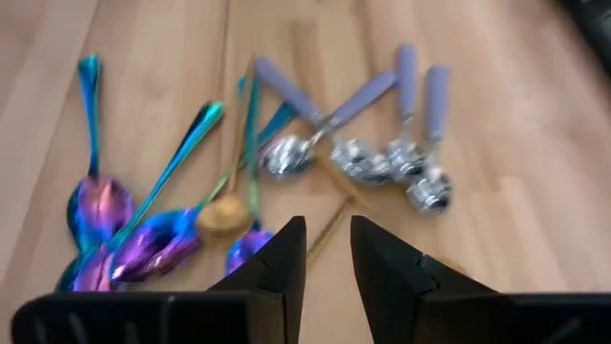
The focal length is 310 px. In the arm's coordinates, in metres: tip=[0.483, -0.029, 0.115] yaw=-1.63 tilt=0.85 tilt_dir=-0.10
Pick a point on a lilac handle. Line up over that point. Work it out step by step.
Lilac handle: at (437, 75)
Going straight down, the gripper lands at: (310, 282)
Error right in the picture ≈ 0.122 m
Error up in the picture ≈ 0.189 m
Picture right, in the arm's axes = (cos(yaw), sin(yaw)) = (cos(-1.63), sin(-1.63)) = (-0.059, -0.998)
Picture up, in the arm's axes = (-sin(yaw), cos(yaw)) = (0.998, -0.059)
Move = error right × picture right + error up × picture up = 0.122 × (-0.059, -0.998) + 0.189 × (0.998, -0.059) = (0.181, -0.133) m
New position = tip + move = (0.483, -0.029) + (0.181, -0.133) = (0.664, -0.162) m
Length of the move = √(0.181² + (-0.133)²) = 0.225 m
Lined up before the move (within 0.02 m)? 0.225 ≥ 0.02, so no
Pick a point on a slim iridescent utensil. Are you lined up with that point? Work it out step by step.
Slim iridescent utensil: at (100, 204)
Going straight down, the gripper lands at: (310, 282)
Error right in the picture ≈ -0.143 m
Error up in the picture ≈ 0.046 m
Picture right, in the arm's axes = (cos(yaw), sin(yaw)) = (cos(-1.63), sin(-1.63)) = (-0.059, -0.998)
Picture up, in the arm's axes = (-sin(yaw), cos(yaw)) = (0.998, -0.059)
Move = error right × picture right + error up × picture up = -0.143 × (-0.059, -0.998) + 0.046 × (0.998, -0.059) = (0.054, 0.140) m
New position = tip + move = (0.483, -0.029) + (0.054, 0.140) = (0.537, 0.111) m
Length of the move = √(0.054² + 0.140²) = 0.150 m
Lined up (within 0.02 m)? 0.150 ≥ 0.02, so no
